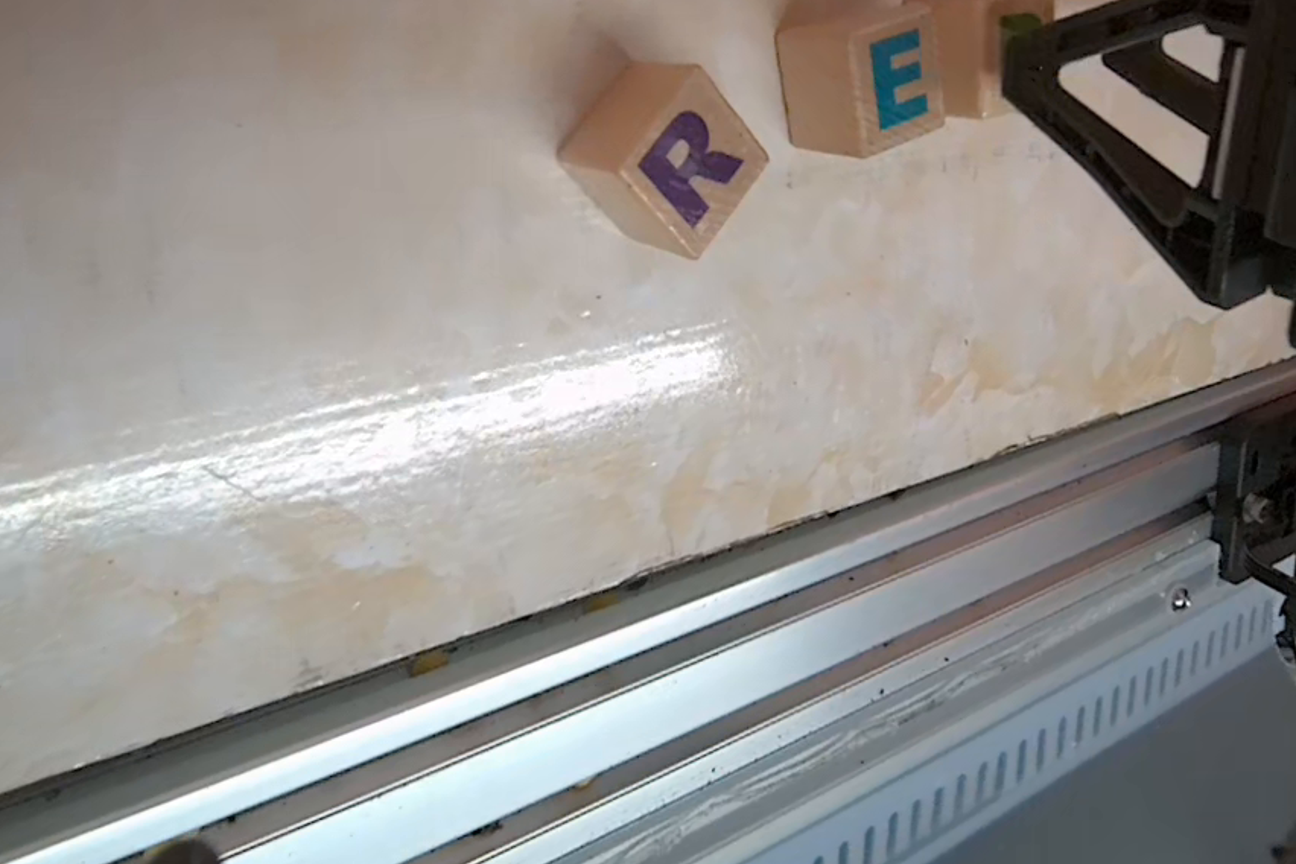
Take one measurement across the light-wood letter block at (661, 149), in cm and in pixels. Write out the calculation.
Physical span ≈ 3.9 cm
Endpoints: (599, 97), (733, 209)
Apparent span = sqrt((733 - 599)^2 + (209 - 97)^2) = 175 px
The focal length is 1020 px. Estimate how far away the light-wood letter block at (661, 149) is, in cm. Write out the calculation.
Distance = focal length * physical span / apparent span = 1020 * 3.9 / 175 = 22.7 cm
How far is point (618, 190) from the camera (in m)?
0.22
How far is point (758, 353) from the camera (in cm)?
27.6
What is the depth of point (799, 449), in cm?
29.2
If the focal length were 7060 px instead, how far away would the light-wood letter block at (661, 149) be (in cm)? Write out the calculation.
Distance = focal length * physical span / apparent span = 7060 * 3.9 / 175 = 157.3 cm
